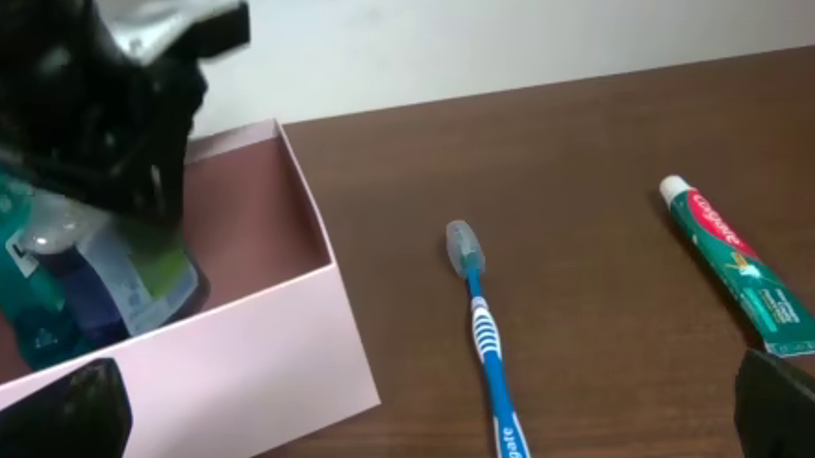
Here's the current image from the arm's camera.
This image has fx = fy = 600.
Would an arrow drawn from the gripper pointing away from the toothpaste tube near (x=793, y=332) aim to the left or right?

left

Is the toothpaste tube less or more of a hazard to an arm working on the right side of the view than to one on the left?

more

